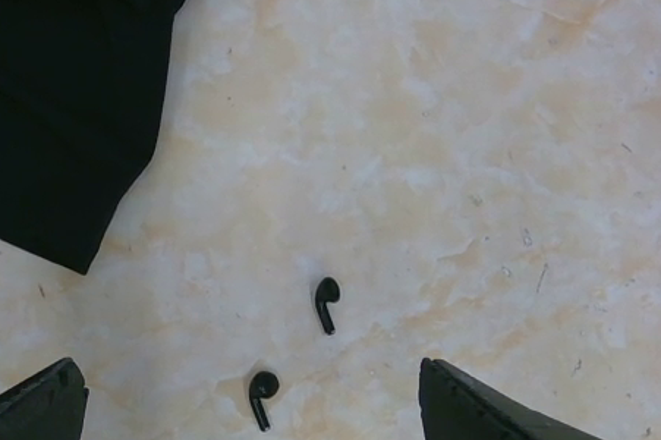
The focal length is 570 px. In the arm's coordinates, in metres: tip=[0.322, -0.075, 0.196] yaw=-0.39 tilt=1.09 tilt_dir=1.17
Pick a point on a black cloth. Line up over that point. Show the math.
Black cloth: pixel (9, 103)
Where the gripper would land: (249, 404)
Offset right in the image ≈ -0.140 m
Offset up in the image ≈ 0.170 m
Image right, in the arm's axes = (cos(yaw), sin(yaw)) = (cos(-0.39), sin(-0.39)) = (0.925, -0.380)
Image up, in the arm's axes = (-sin(yaw), cos(yaw)) = (0.380, 0.925)
Move = offset right × image right + offset up × image up = -0.140 × (0.925, -0.380) + 0.170 × (0.380, 0.925) = (-0.065, 0.210) m
New position = tip + move = (0.322, -0.075) + (-0.065, 0.210) = (0.257, 0.135) m
Length of the move = √((-0.065)² + 0.210²) = 0.220 m
Lined up to begin with (within 0.02 m)? 0.220 ≥ 0.02, so no
